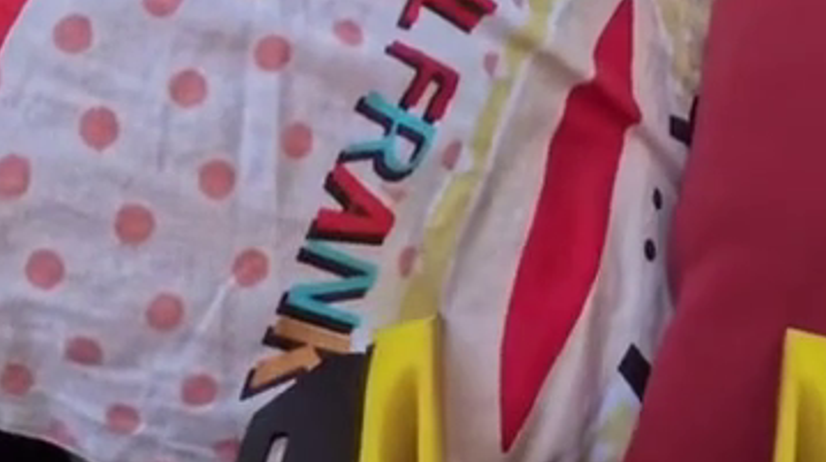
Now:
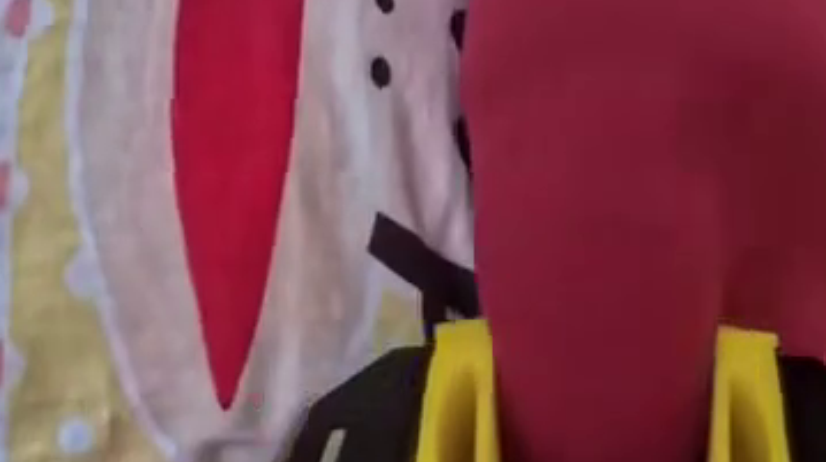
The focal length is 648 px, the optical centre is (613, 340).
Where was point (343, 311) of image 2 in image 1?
[590, 406]
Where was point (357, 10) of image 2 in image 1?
[642, 203]
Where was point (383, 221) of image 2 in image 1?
[632, 351]
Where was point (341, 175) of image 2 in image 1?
[614, 314]
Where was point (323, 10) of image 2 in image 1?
[623, 198]
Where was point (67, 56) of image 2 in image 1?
[473, 193]
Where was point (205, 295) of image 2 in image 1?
[510, 371]
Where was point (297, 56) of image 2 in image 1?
[602, 228]
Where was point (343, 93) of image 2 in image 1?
[627, 259]
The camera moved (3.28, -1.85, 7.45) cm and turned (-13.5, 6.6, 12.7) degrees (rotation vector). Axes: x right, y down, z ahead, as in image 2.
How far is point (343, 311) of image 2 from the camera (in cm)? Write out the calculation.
Same point in image 1: (590, 406)
Lens distortion: too large to triangulate
Depth by eye ≈ 15.1 cm
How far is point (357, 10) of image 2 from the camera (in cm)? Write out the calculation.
Same point in image 1: (642, 203)
Lens distortion: too large to triangulate
Depth by eye ≈ 15.1 cm
